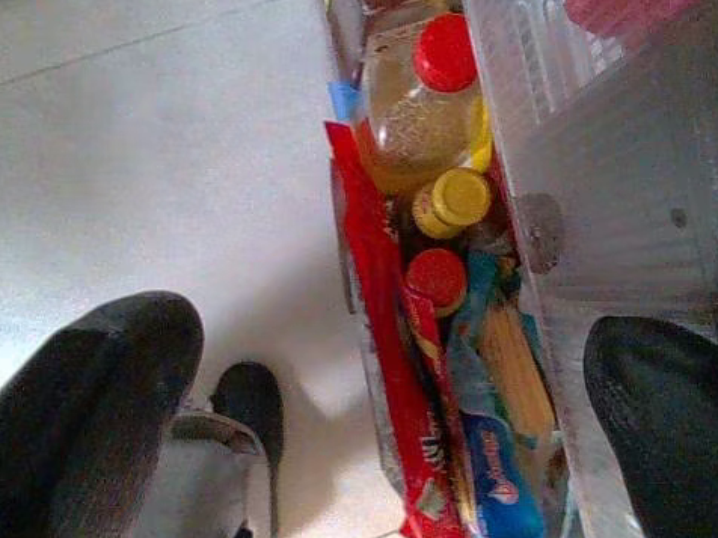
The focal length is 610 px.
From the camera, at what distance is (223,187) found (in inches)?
25.39

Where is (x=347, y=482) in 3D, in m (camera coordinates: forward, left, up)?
(0.648, 0.012, -0.229)

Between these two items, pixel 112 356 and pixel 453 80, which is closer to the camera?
pixel 112 356

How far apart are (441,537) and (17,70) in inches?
23.78

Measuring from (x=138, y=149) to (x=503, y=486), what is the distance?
0.497 m

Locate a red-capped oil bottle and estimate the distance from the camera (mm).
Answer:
[433, 104], 361 mm

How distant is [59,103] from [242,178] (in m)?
0.203

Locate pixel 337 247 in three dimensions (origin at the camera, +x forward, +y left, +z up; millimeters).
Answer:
(654, 23, 22)

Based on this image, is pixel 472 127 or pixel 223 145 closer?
pixel 472 127

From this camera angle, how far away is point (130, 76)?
2.097 ft

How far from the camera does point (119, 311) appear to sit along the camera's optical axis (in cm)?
8.5

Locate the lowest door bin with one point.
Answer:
(590, 228)

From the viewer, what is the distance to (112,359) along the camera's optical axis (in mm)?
71

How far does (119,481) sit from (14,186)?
65.0cm

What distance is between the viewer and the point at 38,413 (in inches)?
2.47

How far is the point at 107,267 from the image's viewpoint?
63.3cm

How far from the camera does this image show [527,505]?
13.07 inches

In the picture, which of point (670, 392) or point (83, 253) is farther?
point (83, 253)

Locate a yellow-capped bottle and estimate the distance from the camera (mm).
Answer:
(454,202), 368 mm

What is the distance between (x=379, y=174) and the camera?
0.409 m
